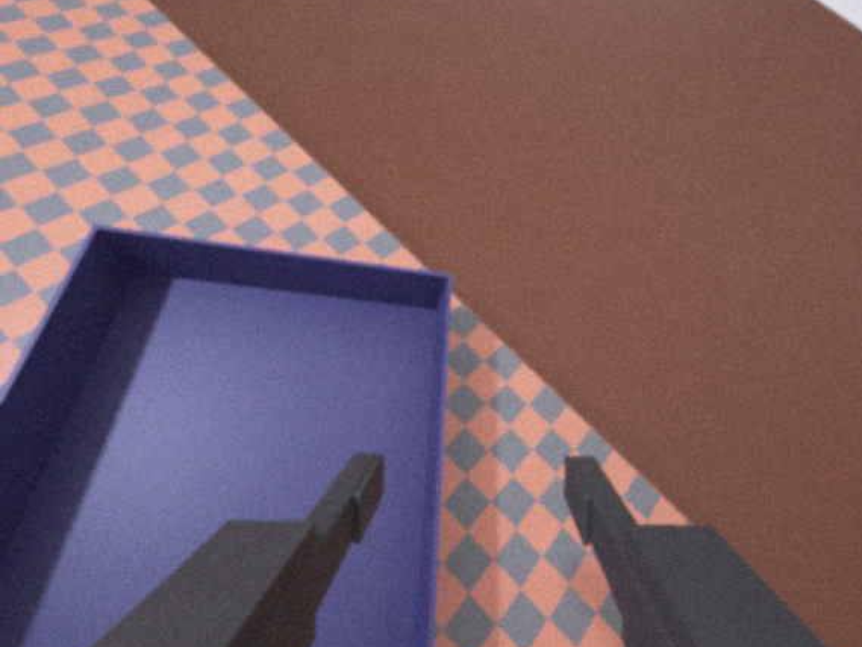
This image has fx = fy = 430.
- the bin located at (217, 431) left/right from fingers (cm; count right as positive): -16.0
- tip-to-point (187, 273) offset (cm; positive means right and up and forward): [-20.0, +7.1, +15.4]
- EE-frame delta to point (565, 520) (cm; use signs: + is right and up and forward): [+6.0, -9.8, +14.6]
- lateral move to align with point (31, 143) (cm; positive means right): -33.6
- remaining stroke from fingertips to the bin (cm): 11.9
